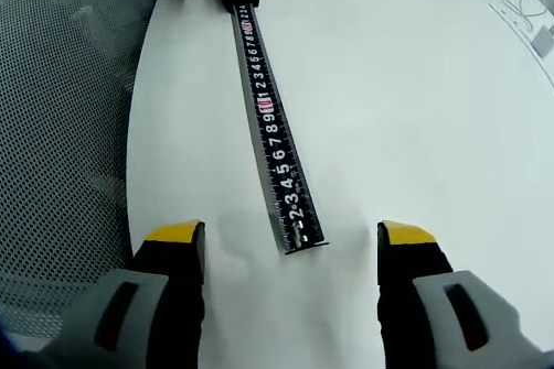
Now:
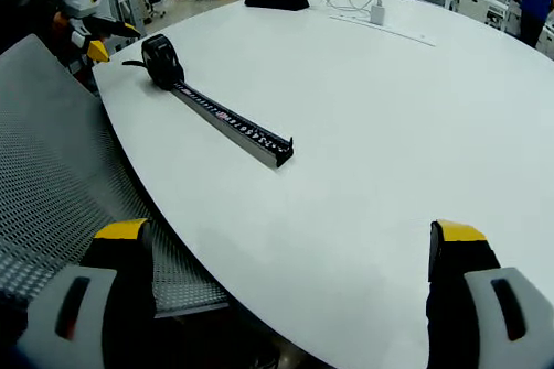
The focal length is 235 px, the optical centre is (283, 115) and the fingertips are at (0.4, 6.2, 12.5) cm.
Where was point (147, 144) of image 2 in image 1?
[163, 83]
